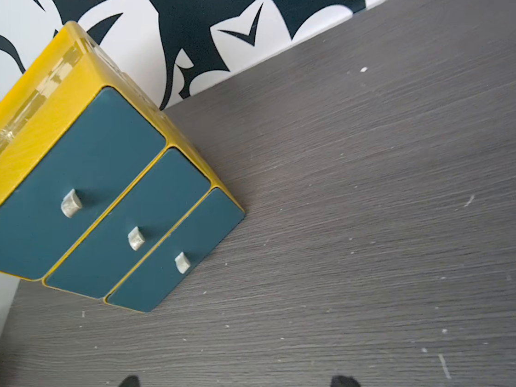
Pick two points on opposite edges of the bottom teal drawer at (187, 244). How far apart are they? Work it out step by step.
Physical span: about 18.3 cm
Endpoints: (126, 307), (231, 200)
Apparent span = sqrt((231 - 126)^2 + (307 - 200)^2) = 150 px
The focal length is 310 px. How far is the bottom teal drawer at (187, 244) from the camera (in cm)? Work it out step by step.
Depth = focal length * physical span / apparent span = 310 * 18.3 / 150 = 37.8 cm
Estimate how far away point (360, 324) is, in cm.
28.6
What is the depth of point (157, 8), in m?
0.501
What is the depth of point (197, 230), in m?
0.372
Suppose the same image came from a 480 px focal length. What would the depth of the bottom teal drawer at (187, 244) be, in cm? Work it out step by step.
Depth = focal length * physical span / apparent span = 480 * 18.3 / 150 = 58.6 cm
